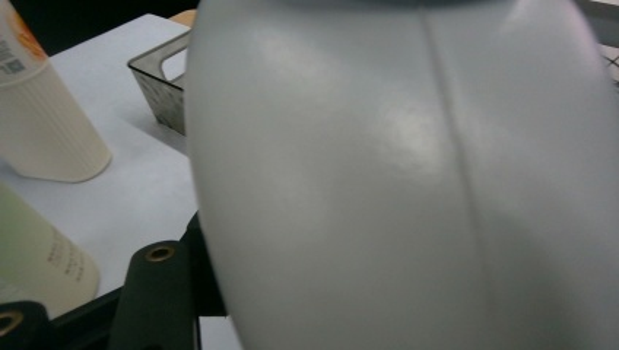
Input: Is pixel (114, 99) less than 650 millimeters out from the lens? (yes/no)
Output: yes
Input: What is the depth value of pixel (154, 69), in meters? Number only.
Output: 0.343
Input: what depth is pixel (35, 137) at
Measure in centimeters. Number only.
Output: 27.6
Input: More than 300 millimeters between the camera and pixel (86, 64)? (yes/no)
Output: yes
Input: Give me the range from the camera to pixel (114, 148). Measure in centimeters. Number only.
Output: 35.2
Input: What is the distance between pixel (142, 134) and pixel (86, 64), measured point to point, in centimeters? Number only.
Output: 20.7
